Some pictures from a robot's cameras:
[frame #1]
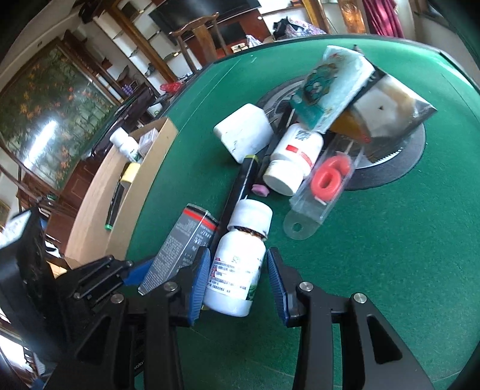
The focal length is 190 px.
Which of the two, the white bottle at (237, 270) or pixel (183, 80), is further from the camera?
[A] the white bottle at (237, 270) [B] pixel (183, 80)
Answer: B
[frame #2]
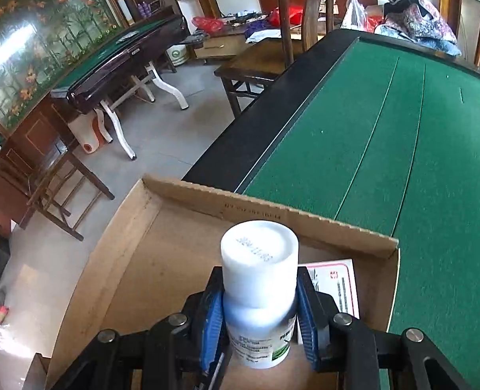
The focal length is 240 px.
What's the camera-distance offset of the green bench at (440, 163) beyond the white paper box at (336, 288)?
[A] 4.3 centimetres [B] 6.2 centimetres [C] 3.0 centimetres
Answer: B
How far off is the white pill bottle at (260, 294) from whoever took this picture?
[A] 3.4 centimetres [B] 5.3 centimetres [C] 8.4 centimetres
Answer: C
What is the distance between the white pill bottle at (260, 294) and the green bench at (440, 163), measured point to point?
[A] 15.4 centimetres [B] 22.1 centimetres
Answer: B
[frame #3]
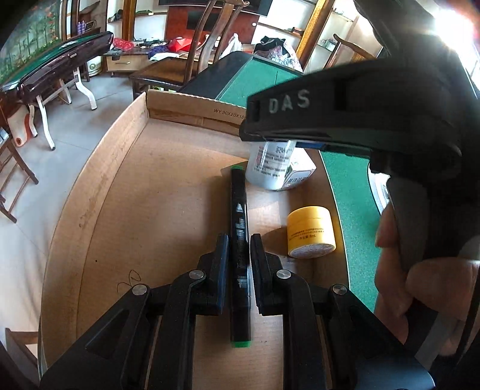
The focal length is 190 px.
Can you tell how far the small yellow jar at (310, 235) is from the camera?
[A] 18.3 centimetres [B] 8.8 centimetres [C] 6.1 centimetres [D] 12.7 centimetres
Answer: D
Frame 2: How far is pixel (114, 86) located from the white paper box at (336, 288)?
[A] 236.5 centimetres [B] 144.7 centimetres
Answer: B
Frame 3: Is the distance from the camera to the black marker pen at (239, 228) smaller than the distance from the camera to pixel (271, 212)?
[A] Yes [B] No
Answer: A
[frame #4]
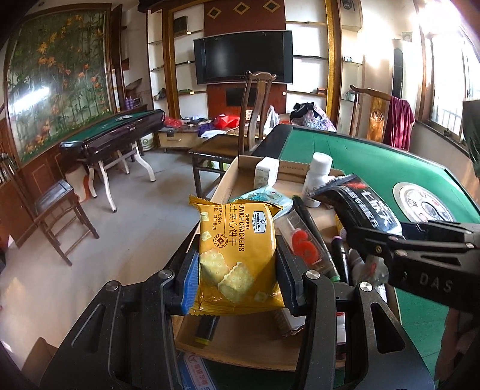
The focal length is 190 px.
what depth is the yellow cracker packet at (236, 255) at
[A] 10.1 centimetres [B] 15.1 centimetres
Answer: A
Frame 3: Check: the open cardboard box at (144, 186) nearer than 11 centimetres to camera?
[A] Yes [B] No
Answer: B
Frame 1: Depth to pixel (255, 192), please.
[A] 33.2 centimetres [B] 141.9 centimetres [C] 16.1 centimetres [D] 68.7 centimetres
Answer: C
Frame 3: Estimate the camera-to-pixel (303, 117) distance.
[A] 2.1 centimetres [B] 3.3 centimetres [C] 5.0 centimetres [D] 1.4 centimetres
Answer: C
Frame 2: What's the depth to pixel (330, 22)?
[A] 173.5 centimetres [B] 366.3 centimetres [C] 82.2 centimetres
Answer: C
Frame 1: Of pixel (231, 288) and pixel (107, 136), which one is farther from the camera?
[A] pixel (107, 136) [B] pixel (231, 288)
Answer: A
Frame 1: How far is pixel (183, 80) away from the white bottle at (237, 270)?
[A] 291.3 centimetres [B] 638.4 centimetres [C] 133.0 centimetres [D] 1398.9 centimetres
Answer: A
